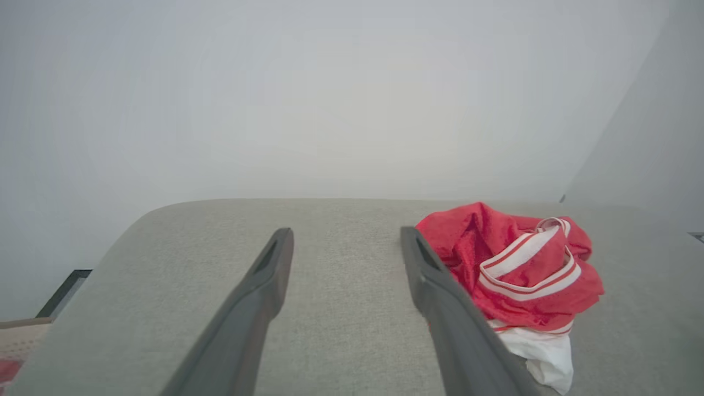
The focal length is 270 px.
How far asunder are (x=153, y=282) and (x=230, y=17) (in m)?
0.386

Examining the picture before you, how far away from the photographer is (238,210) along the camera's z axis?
44.7 cm

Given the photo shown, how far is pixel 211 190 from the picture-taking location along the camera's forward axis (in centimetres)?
55.1

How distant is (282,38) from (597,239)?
0.598 metres

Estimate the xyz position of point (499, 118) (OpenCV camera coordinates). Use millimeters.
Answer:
(323, -154, 583)

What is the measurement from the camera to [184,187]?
1.763ft

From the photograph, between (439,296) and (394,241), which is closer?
(439,296)

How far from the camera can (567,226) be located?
11.32 inches

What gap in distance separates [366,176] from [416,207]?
160mm

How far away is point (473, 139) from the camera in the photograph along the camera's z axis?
1.969 feet

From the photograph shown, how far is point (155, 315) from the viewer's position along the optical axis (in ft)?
0.929

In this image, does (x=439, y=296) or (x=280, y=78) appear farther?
(x=280, y=78)

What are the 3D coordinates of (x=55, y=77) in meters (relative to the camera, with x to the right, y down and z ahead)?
(-0.464, -0.176, 0.400)

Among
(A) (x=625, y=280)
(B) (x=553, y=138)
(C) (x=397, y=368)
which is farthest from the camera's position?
(B) (x=553, y=138)

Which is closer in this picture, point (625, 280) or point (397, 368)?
point (397, 368)

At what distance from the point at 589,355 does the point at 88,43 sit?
75.9cm

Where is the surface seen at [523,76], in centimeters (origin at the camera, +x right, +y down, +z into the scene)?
(35.5, -23.1, 54.4)

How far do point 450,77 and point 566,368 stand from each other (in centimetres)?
47.1

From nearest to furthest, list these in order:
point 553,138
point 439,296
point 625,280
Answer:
point 439,296 < point 625,280 < point 553,138

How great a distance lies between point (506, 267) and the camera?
0.867 feet

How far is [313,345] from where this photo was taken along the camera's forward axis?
26.3 centimetres

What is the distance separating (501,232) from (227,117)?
18.14 inches

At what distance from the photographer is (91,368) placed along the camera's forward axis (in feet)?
0.778
